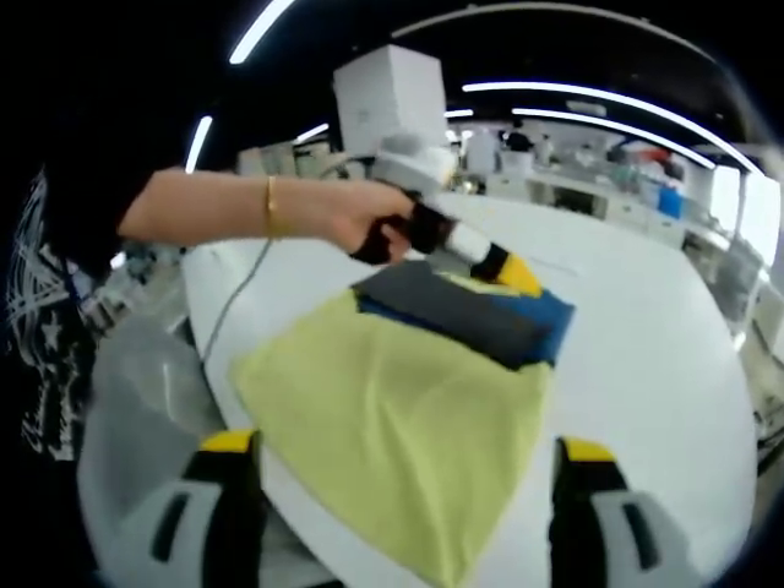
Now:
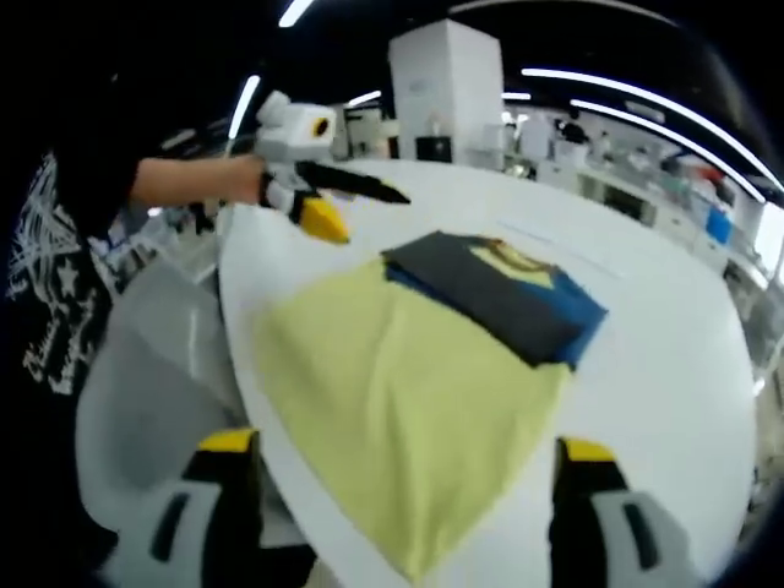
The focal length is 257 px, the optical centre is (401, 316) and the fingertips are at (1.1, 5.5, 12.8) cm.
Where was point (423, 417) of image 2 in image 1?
[422, 436]
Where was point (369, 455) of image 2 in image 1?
[377, 481]
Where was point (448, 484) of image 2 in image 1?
[460, 495]
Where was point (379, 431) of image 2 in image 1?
[382, 457]
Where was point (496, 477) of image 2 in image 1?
[503, 481]
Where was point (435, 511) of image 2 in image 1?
[454, 523]
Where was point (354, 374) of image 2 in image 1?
[346, 405]
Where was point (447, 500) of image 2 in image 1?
[463, 510]
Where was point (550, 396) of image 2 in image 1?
[536, 395]
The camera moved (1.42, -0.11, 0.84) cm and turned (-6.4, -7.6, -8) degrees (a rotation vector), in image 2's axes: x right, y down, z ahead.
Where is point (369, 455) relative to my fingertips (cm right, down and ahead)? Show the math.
Match in image 1: (377, 481)
Lens distortion: too large to triangulate
Estimated depth ≈ 18.6 cm
Right of the camera ≈ -2.6 cm
Down from the camera ≈ 11.2 cm
Offset = (right, down, depth) - fingertips = (-2.6, 11.2, 18.6) - (1.1, 5.5, 12.8) = (-3.7, 5.7, 5.8) cm
Between the fingers? no
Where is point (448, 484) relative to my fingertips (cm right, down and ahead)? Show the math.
Match in image 1: (460, 495)
Lens distortion: too large to triangulate
Estimated depth ≈ 16.0 cm
Right of the camera ≈ 3.5 cm
Down from the camera ≈ 12.5 cm
Offset = (right, down, depth) - fingertips = (3.5, 12.5, 16.0) - (1.1, 5.5, 12.8) = (2.4, 7.0, 3.2) cm
Between the fingers? no
